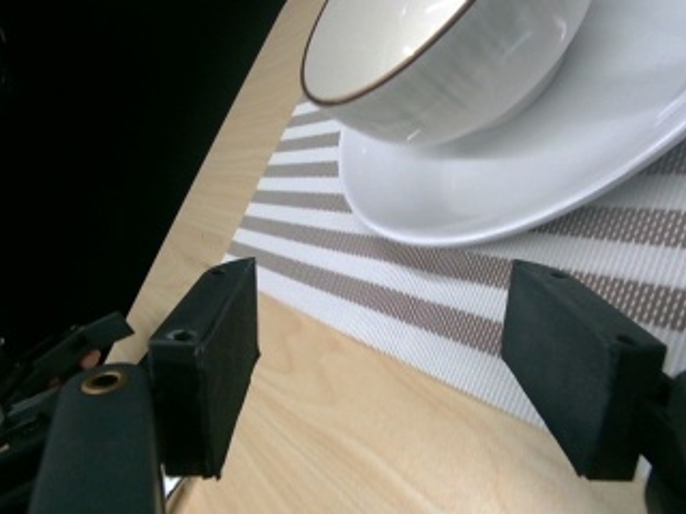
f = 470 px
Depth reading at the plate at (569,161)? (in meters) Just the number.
0.154
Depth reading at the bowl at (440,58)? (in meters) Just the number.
0.133
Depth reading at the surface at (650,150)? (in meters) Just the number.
0.125
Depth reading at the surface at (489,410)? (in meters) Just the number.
0.149
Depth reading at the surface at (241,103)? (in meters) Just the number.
0.520
